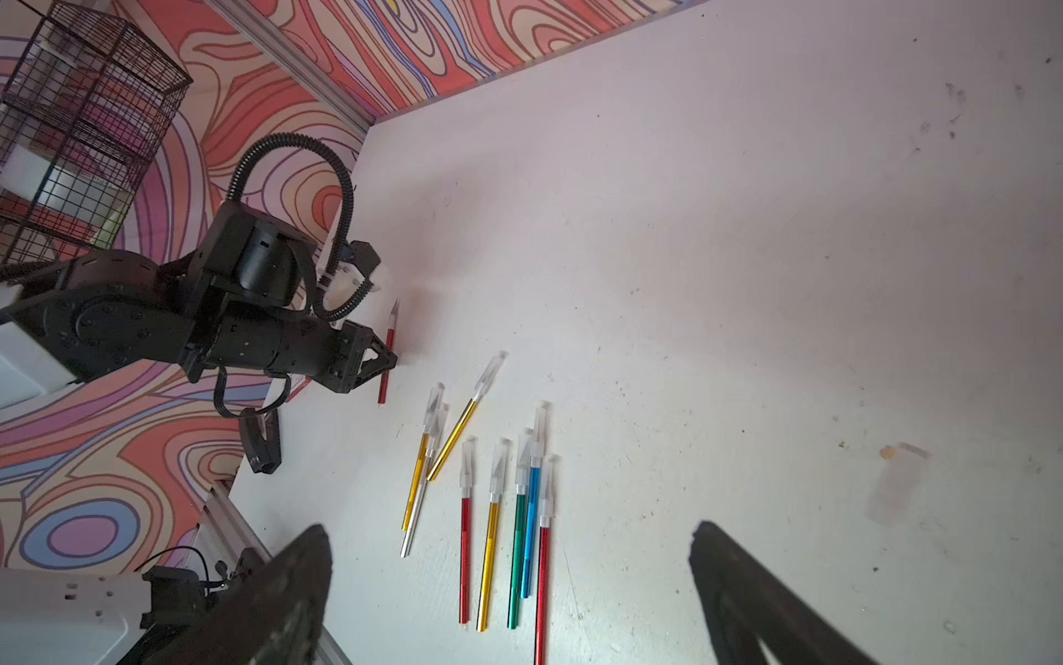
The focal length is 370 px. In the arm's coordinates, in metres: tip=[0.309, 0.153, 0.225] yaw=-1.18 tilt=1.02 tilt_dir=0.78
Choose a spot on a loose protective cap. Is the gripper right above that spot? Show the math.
Loose protective cap: pixel (894, 484)
Where the gripper would land: (678, 530)
Error right in the picture ≈ 0.119 m
Error up in the picture ≈ 0.023 m
Picture right, in the arm's axes = (cos(yaw), sin(yaw)) = (cos(-1.18), sin(-1.18)) = (0.381, -0.925)
Picture up, in the arm's axes = (-sin(yaw), cos(yaw)) = (0.925, 0.381)
Move = error right × picture right + error up × picture up = 0.119 × (0.381, -0.925) + 0.023 × (0.925, 0.381) = (0.067, -0.101) m
Target = tip + move = (0.309, 0.153) + (0.067, -0.101) = (0.376, 0.052) m
Distance to move = √(0.067² + (-0.101)²) = 0.121 m
Lined up (within 0.02 m)? 0.121 ≥ 0.02, so no
